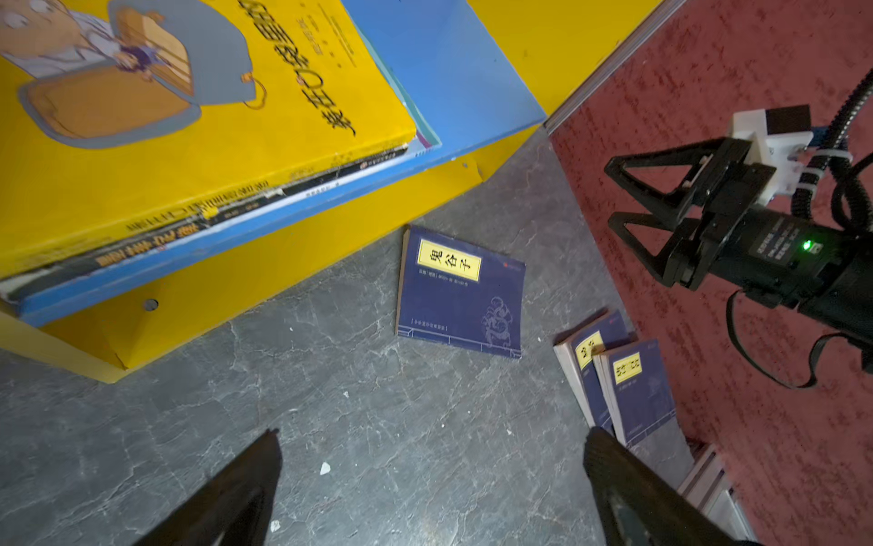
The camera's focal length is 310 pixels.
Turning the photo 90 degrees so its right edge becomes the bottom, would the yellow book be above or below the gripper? above
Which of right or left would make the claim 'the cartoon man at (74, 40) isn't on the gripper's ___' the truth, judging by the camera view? right
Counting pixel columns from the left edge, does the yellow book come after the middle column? no
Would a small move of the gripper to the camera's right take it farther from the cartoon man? yes
